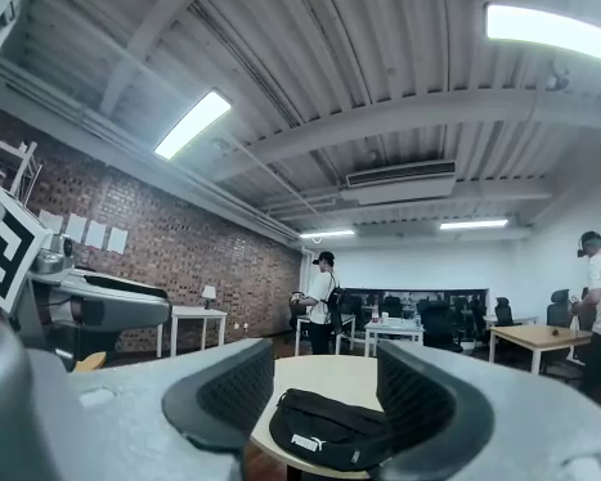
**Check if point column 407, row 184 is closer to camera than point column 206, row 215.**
yes

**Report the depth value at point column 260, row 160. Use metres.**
2.34 metres from the camera.

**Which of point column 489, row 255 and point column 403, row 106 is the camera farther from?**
Point column 489, row 255 is deeper.

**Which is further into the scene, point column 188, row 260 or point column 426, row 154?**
Point column 188, row 260.

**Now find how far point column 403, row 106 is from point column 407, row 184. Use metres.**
About 1.11 metres, straight-line.

